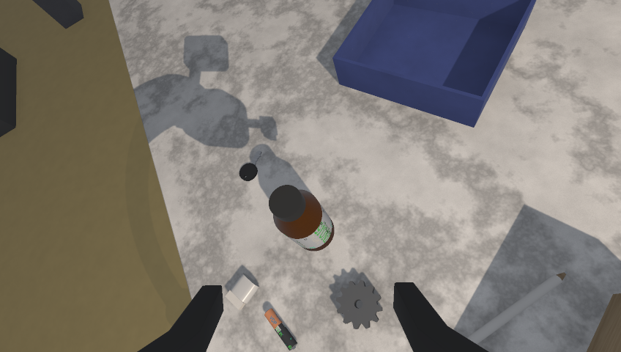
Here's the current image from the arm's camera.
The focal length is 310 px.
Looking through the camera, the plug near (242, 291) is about 33.6 cm away.
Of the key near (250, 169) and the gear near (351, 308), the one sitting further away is the key.
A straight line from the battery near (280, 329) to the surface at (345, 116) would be 26.5 cm long.
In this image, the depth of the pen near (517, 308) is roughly 27.3 cm.
